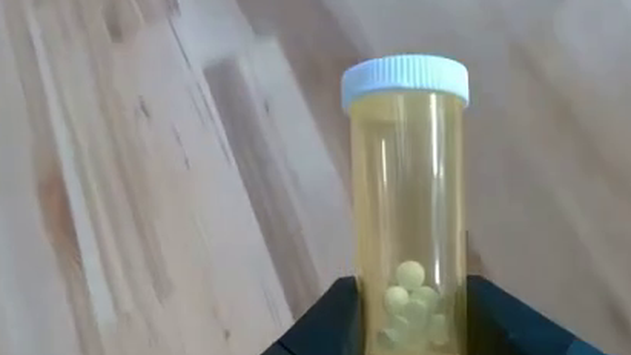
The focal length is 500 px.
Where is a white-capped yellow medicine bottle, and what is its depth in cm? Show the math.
Pixel: (404, 89)
Opposite edges: (355, 220), (462, 220)
Size in the image = 462 − 355 = 107 px
Actual size ≈ 2.3 cm
Depth = focal length × actual size ÷ size in the image = 500 × 2.3 ÷ 107 = 10.7 cm
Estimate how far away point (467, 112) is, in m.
0.244
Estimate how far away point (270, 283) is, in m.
0.228
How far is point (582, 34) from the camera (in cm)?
25.0
